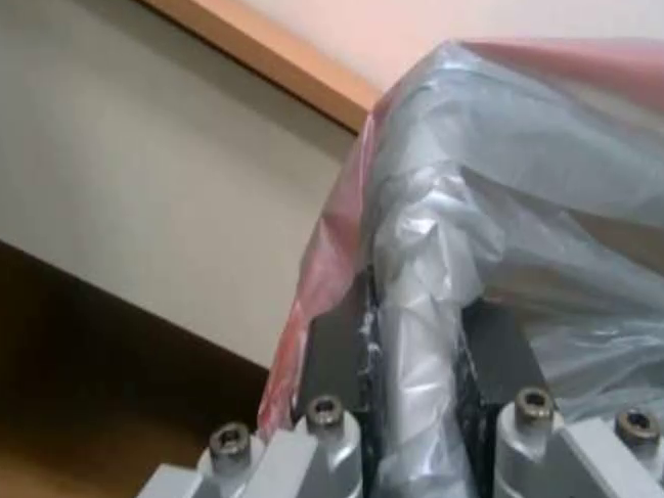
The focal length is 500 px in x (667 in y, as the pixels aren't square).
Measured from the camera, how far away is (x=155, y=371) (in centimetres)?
66.5

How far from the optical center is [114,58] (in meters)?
0.326

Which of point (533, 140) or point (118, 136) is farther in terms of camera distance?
point (118, 136)

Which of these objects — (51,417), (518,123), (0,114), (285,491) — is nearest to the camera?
(285,491)

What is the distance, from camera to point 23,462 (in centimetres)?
49.0

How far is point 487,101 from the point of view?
0.451 feet

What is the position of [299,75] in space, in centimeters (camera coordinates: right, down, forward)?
(-2.0, -8.2, 31.8)

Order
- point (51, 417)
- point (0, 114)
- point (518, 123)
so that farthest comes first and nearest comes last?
1. point (51, 417)
2. point (0, 114)
3. point (518, 123)

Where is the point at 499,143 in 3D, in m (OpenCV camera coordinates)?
(0.048, -0.022, 0.138)

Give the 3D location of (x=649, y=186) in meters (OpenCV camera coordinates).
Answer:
(0.096, -0.014, 0.142)

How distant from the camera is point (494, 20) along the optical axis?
63.8 centimetres

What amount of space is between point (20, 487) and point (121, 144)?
0.293 m

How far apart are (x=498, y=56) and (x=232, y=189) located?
0.237 meters

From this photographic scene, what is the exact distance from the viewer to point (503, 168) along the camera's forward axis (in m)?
0.138

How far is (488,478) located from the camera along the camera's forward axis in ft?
0.319

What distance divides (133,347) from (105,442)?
0.471 ft

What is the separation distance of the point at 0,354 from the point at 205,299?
263mm

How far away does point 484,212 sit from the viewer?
0.436 feet

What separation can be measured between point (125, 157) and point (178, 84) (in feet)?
0.173

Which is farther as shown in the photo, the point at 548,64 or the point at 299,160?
the point at 299,160

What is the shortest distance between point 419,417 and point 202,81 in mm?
274

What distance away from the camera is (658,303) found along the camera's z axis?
149mm
